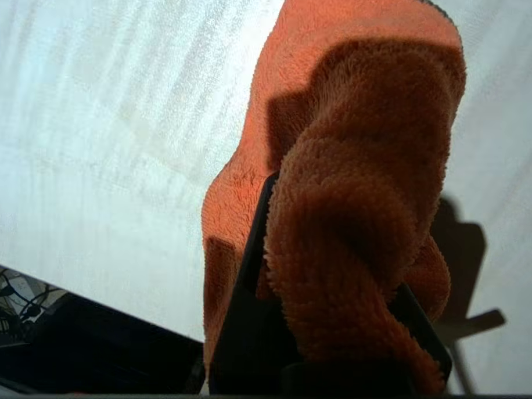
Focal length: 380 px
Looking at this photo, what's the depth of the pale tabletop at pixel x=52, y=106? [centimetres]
Roughly 19.2 cm.
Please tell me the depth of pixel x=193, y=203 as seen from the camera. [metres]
About 0.192 m.
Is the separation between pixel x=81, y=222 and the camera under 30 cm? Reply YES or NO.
YES
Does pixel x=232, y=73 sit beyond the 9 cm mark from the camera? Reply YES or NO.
YES
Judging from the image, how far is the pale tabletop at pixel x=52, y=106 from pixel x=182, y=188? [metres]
The distance is about 0.078 m.
